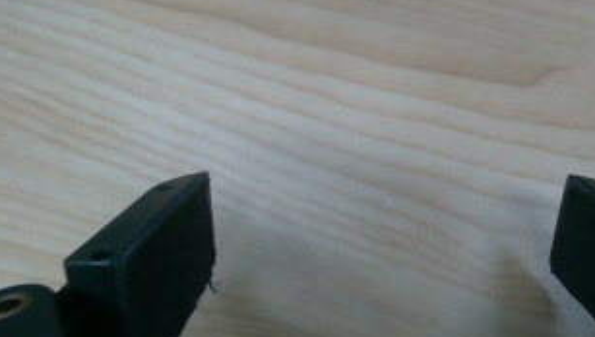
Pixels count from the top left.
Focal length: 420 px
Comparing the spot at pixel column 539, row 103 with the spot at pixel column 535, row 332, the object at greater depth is the spot at pixel column 539, row 103.
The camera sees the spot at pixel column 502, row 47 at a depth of 0.14 m.
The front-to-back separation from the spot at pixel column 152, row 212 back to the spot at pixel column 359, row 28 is 0.08 m.
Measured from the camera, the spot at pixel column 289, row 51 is 0.15 m away.
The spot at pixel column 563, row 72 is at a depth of 0.13 m.
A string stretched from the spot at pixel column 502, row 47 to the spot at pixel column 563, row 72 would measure 0.02 m.
